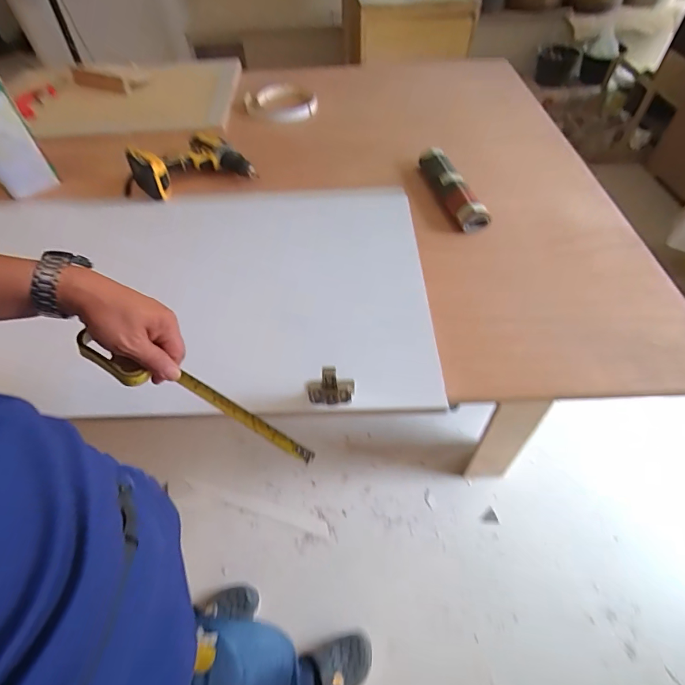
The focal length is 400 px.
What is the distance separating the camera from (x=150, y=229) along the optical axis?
33.98 inches

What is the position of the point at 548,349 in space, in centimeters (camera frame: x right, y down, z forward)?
(30.1, 1.0, 58.8)

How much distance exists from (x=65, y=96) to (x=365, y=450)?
1427mm

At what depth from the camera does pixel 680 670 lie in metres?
0.954

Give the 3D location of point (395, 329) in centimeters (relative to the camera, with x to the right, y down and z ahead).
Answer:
(12.3, -3.0, 94.1)

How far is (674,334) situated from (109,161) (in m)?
1.150

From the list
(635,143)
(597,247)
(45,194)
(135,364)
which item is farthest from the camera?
(635,143)

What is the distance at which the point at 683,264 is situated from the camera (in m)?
1.618

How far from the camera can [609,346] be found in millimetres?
590

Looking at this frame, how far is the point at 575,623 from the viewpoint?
1.015 m

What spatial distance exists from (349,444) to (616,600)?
803 mm

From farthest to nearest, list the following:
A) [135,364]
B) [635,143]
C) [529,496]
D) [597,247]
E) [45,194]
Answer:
[635,143]
[529,496]
[45,194]
[597,247]
[135,364]

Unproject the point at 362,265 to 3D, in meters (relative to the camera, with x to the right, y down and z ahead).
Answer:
(0.044, -0.167, 0.871)

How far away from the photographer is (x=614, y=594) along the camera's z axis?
1.047 metres

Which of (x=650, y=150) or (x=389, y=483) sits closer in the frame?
(x=389, y=483)

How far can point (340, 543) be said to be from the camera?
113.3 cm

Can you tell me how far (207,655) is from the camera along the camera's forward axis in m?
0.430

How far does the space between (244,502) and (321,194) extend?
898mm

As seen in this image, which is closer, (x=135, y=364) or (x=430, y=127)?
(x=135, y=364)

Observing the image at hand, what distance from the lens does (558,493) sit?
1180mm

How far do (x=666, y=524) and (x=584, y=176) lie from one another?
0.944m

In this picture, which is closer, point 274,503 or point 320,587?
point 320,587

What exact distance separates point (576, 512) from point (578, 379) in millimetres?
816
